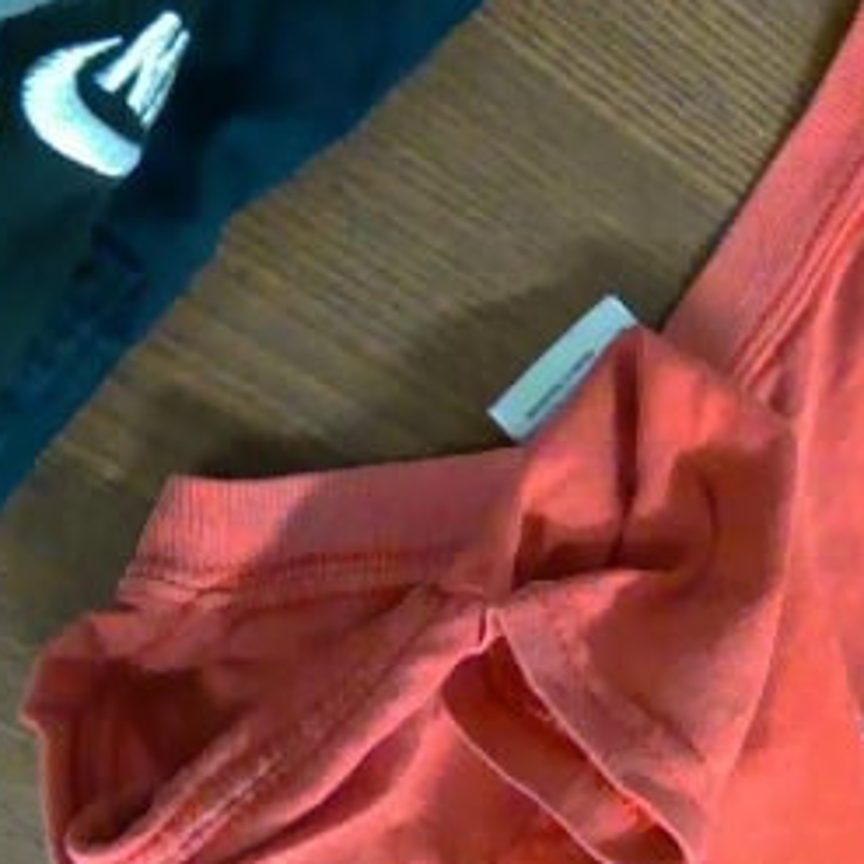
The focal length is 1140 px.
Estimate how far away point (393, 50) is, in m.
0.172
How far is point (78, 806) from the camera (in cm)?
18.3
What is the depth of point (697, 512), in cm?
20.7
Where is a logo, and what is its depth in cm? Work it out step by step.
Pixel: (71, 127)
Edge pixels: (51, 56), (163, 105)
Size in the image = √((163 − 51)² + (105 − 56)²) = 122 px
Actual size ≈ 1.5 cm
Distance from the camera = focal length × actual size / size in the image = 1140 × 1.5 / 122 = 14.0 cm
